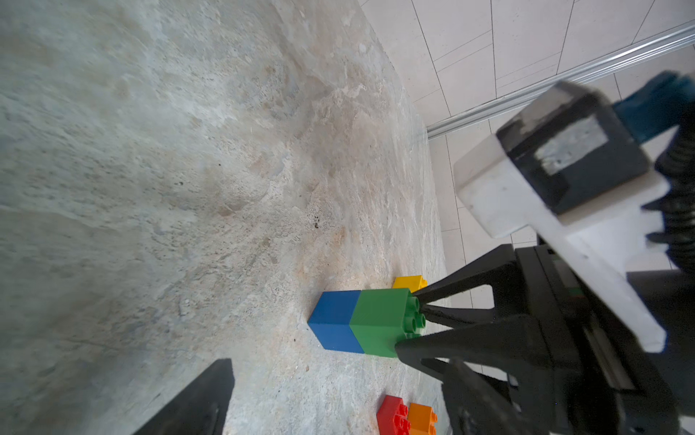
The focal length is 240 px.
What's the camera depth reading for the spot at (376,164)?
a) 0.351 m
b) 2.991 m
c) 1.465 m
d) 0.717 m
a) 0.351 m
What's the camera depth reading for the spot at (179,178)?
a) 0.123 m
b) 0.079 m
a) 0.123 m
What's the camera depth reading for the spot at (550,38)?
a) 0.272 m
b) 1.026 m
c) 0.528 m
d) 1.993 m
c) 0.528 m
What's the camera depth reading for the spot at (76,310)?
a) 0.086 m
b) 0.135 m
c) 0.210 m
a) 0.086 m
